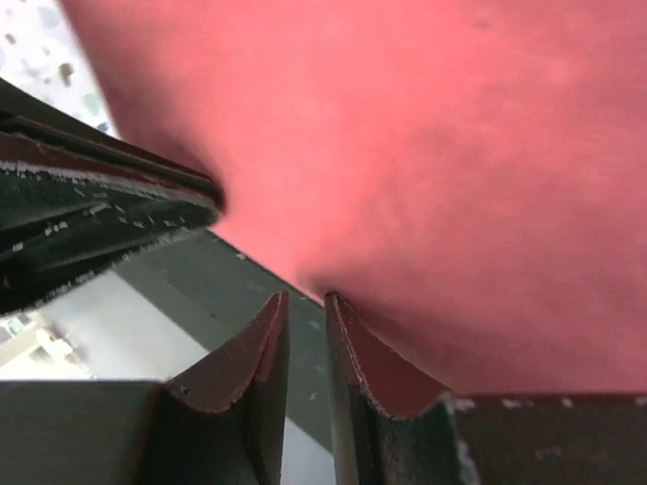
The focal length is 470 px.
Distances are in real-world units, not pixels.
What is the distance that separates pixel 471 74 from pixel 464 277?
49 millimetres

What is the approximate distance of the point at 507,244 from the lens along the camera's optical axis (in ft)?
0.349

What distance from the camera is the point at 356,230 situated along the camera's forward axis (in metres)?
0.136

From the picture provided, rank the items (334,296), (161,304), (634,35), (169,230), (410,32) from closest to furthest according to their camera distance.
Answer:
(634,35)
(410,32)
(334,296)
(169,230)
(161,304)

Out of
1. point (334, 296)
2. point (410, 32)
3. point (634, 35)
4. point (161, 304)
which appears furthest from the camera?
point (161, 304)

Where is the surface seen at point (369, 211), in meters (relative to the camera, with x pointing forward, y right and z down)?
(0.130, 0.013, -0.009)

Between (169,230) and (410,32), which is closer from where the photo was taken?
(410,32)

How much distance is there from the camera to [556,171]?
92 mm

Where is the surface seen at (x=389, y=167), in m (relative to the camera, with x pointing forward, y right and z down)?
(0.120, 0.017, -0.019)

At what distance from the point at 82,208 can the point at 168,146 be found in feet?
0.146

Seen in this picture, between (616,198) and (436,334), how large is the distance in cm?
6.2

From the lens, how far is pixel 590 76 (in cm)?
8.0

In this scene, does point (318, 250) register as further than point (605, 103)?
Yes

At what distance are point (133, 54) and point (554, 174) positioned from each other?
0.139 meters

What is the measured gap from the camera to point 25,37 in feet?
0.845

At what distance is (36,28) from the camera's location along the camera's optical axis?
24.3 cm

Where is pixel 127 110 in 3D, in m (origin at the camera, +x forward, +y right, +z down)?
(0.181, -0.076, -0.051)

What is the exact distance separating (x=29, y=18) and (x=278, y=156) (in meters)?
0.196

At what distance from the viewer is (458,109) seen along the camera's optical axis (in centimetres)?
10.1

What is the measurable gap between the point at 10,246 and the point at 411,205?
12.1 centimetres

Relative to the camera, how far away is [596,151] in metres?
0.086

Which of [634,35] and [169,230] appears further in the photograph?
[169,230]

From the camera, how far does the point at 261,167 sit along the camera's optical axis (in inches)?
5.90
